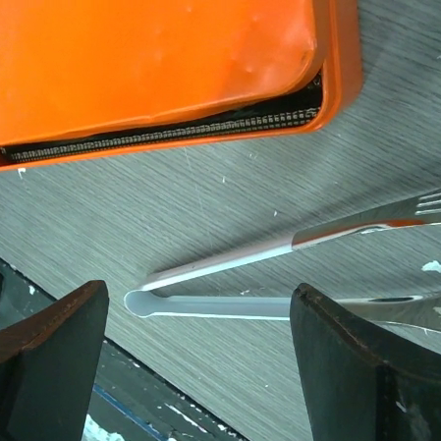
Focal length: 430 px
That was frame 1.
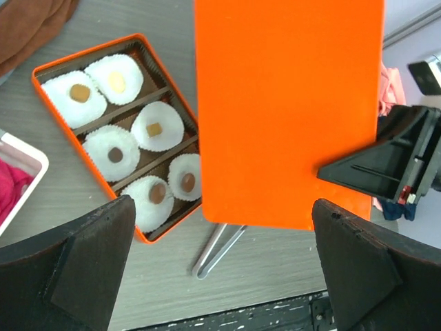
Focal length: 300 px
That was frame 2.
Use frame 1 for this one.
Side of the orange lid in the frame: left.
